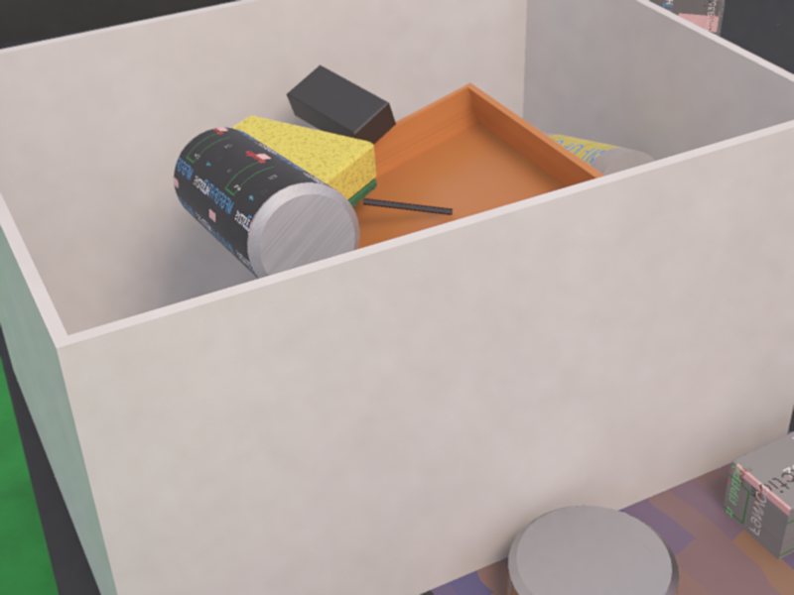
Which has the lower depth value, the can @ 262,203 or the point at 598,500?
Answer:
The can @ 262,203.
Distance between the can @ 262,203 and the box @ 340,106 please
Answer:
About 21 cm.
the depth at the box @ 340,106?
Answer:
About 70 cm.
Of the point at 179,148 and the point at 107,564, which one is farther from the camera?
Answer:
The point at 179,148.
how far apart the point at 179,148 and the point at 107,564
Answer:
About 32 cm.
